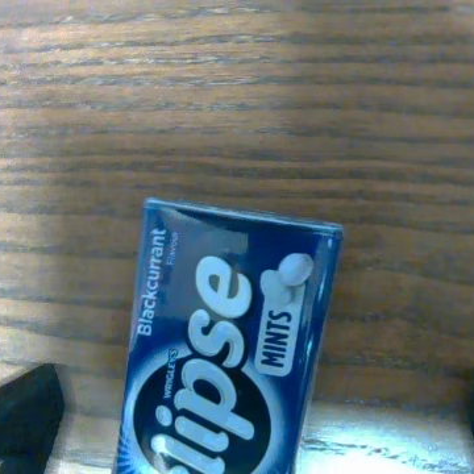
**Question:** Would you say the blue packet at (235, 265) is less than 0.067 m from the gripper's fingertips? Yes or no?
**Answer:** yes

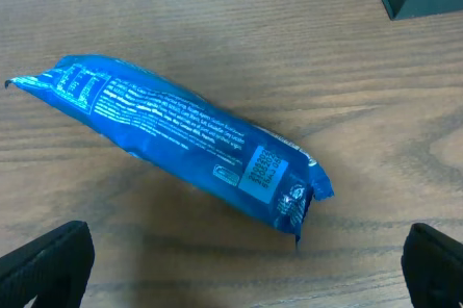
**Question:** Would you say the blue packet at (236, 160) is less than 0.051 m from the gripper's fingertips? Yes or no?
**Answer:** no

